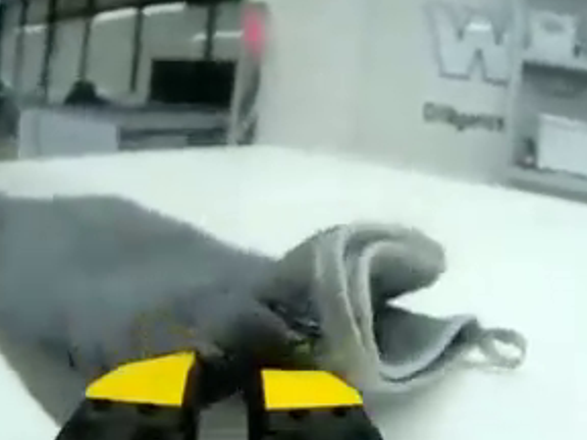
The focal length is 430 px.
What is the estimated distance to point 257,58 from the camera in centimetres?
274.4

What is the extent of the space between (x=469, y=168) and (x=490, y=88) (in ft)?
1.652

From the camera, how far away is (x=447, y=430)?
182 millimetres

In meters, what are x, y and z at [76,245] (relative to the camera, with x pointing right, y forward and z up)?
(-0.146, 0.268, -0.021)

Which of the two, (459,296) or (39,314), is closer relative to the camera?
(39,314)

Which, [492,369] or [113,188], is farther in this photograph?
[113,188]

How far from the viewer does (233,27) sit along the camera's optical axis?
3566 millimetres

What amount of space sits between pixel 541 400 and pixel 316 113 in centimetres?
261.7

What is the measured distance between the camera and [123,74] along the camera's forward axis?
4.108 metres

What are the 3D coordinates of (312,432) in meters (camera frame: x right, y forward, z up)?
(0.005, 0.079, -0.043)

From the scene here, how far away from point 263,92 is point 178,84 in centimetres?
97.6

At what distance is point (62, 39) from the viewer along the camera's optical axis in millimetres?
4371

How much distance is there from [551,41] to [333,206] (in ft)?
6.231

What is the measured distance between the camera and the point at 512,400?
20.4 cm

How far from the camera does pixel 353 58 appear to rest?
2555 millimetres

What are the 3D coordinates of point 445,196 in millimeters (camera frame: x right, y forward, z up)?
(290, 788, 37)

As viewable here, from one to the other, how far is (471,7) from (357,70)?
34.24 inches

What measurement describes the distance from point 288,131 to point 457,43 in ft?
4.093

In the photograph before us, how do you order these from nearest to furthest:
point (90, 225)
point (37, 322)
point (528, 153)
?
1. point (37, 322)
2. point (90, 225)
3. point (528, 153)

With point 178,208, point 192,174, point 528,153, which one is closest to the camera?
point 178,208

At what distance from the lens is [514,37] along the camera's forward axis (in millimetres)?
1711

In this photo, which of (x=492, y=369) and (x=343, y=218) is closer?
(x=492, y=369)

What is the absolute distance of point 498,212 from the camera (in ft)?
2.286
